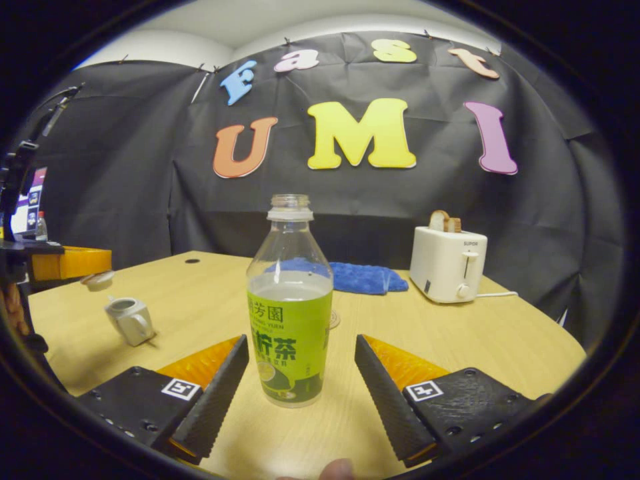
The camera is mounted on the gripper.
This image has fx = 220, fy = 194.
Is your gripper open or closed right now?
My gripper is open.
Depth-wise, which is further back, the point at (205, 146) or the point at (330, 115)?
The point at (205, 146) is more distant.
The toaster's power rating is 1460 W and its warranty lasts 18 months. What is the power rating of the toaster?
1460 W
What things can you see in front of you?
I can see a bottle with a green label, a white mug, a blue towel, a white toaster with bread, a table, and colorful letters on a black curtain.
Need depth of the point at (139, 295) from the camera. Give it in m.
0.358 m from the camera.
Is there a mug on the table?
Yes, there is.
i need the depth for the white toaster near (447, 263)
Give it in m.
Maybe 0.366 m.
